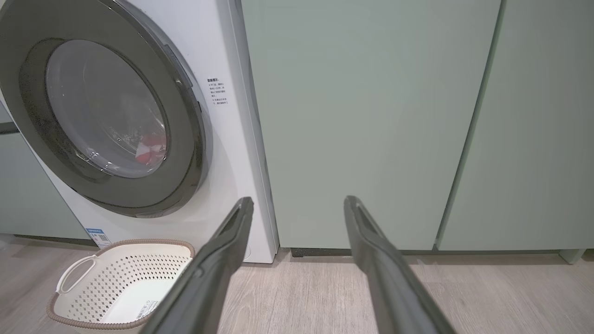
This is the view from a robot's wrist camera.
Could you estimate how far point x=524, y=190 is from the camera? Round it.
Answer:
49 centimeters
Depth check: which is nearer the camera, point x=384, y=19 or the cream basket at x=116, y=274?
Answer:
point x=384, y=19
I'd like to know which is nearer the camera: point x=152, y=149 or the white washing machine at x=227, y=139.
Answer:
the white washing machine at x=227, y=139
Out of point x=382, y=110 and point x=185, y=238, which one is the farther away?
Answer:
point x=185, y=238
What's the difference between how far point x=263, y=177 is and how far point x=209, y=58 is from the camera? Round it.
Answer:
15 centimeters
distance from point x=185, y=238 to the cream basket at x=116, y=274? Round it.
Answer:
23 centimeters
